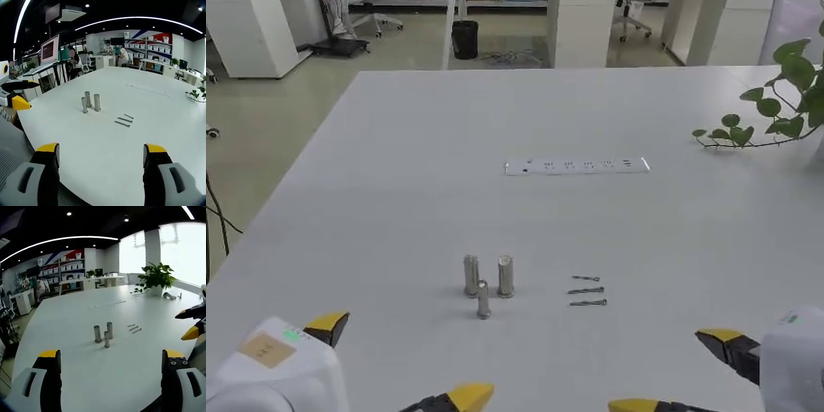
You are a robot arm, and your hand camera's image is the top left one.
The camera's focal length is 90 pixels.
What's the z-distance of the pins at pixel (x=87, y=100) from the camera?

About 35.3 centimeters from the camera.

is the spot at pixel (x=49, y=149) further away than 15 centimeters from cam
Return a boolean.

false

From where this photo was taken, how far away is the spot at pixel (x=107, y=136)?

Somewhere near 24.4 centimeters.

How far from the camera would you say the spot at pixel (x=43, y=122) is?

The camera is 29.1 centimeters from the spot at pixel (x=43, y=122).

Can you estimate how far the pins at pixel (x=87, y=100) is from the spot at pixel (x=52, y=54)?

Best guess: 60.3 centimeters.

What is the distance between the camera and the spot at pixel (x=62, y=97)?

I'd say 45.0 centimeters.

